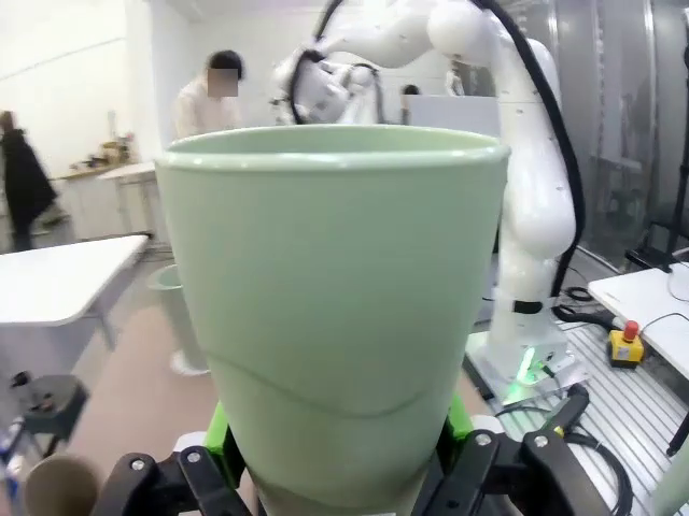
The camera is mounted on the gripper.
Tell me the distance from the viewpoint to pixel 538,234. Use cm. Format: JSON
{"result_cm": 55.5}

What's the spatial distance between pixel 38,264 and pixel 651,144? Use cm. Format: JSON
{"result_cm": 368.6}

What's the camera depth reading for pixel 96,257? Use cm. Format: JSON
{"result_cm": 108.3}

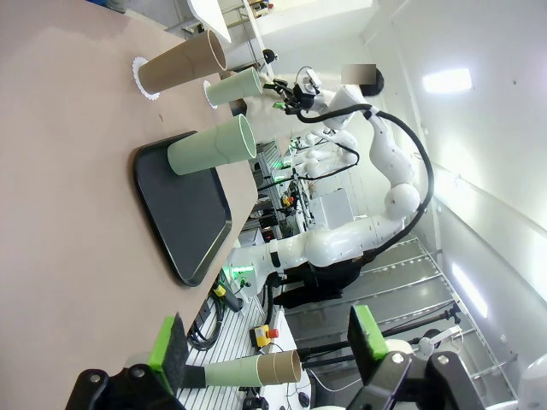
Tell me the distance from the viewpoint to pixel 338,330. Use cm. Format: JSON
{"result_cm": 369.0}

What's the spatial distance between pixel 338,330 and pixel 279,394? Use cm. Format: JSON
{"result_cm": 289.7}

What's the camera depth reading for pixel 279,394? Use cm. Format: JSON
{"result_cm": 104.9}

